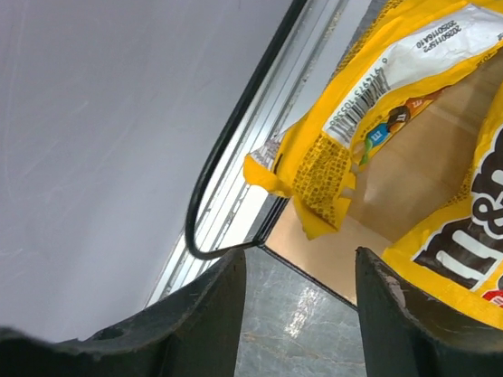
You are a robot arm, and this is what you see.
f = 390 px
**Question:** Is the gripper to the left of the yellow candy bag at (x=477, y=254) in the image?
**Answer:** Yes

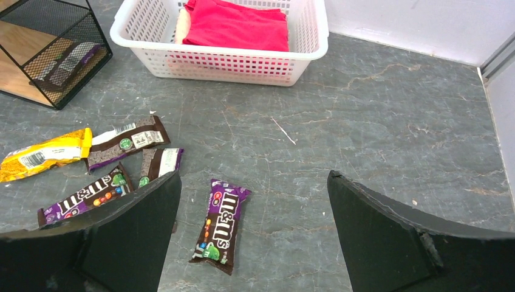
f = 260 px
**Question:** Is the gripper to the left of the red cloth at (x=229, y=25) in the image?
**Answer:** No

